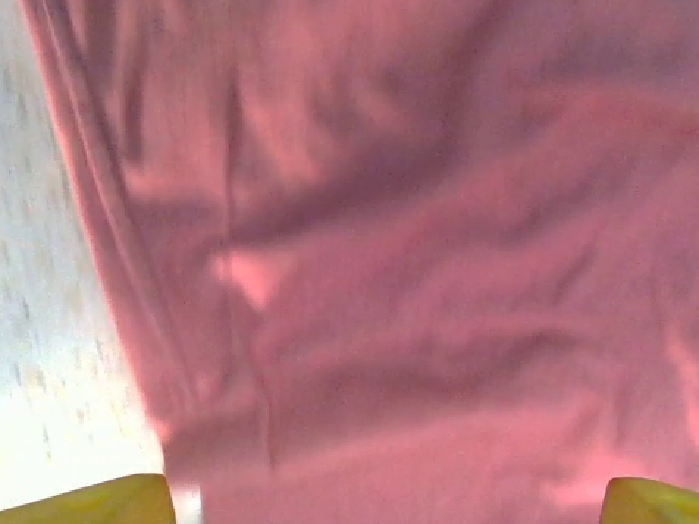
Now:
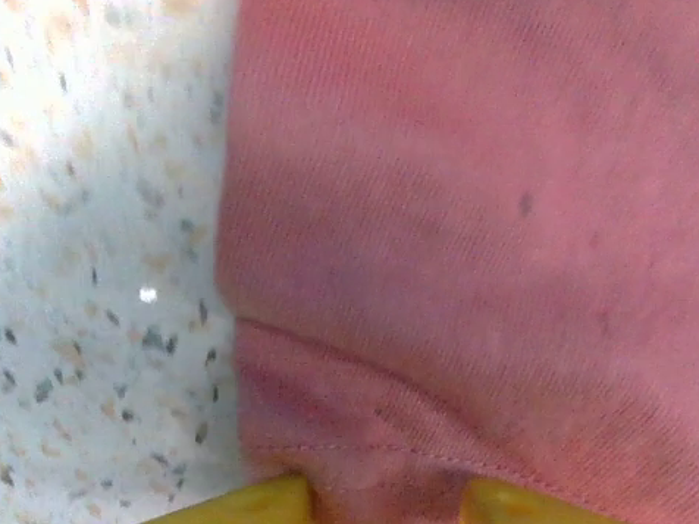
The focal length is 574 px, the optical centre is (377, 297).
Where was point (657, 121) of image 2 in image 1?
[366, 503]
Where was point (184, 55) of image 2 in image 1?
out of view
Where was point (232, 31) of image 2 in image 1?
[201, 518]
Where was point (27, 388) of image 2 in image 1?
out of view
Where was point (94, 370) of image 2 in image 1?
out of view
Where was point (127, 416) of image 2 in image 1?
out of view
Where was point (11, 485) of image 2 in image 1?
out of view
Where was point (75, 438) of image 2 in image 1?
out of view
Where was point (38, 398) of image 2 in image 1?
out of view
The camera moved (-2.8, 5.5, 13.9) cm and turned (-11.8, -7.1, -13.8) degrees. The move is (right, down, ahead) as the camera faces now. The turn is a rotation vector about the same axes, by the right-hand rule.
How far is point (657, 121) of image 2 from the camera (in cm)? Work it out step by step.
In image 1: (366, 503)
Lens distortion: small
Without the rotation = (366, 503) rotated by (11.8, 7.1, 13.8) degrees = (403, 378)
Parallax in y = 378 − 121 = 257 px
Pixels from centre = 378 − 297 = 81 px
Depth = (focal length × move down − pixels from centre × move ahead) ÷ parallax = (574 × 5.5 − 81 × 13.9) ÷ 257 = (3157 − 1125.9) ÷ 257 = 2031.1 ÷ 257 = 7.9 cm
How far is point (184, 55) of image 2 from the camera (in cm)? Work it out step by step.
In image 1: out of view, so can't triangulate
Estimated depth ≈ 7.4 cm
